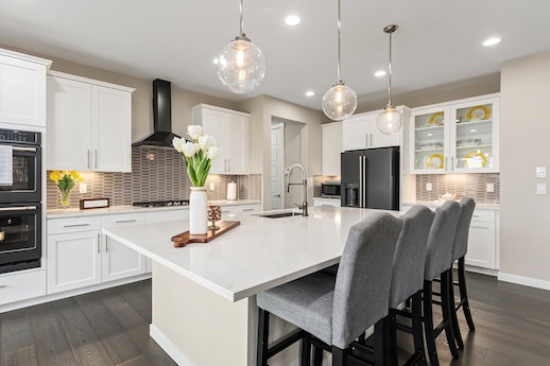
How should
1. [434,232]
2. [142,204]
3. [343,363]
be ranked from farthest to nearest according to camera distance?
1. [142,204]
2. [434,232]
3. [343,363]

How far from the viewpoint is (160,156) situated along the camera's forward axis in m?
4.16

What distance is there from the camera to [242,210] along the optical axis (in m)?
4.55

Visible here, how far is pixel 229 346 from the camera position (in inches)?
56.8

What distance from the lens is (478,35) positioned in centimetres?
301

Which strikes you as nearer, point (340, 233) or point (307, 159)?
point (340, 233)

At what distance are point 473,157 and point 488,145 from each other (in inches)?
8.8

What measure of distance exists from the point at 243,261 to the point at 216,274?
0.61 feet

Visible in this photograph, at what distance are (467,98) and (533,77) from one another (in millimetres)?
882

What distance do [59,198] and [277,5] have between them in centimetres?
316

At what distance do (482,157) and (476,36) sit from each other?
175 centimetres

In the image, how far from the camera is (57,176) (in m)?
3.03

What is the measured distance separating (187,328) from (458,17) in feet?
10.9

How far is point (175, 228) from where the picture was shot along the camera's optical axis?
6.08 feet

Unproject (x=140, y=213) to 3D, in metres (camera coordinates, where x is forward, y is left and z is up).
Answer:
(3.32, 1.63, -0.37)

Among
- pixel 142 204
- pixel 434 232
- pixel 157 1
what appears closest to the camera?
pixel 434 232

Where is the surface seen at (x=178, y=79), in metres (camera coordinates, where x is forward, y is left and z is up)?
(4.01, 1.38, 1.47)

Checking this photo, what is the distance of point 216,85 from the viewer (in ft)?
14.0

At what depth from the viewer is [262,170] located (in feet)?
15.7

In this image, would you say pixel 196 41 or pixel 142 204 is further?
pixel 142 204

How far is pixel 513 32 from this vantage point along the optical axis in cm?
298

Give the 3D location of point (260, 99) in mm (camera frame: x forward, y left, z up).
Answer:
(4817, 266, 1397)

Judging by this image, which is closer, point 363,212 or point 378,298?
point 378,298
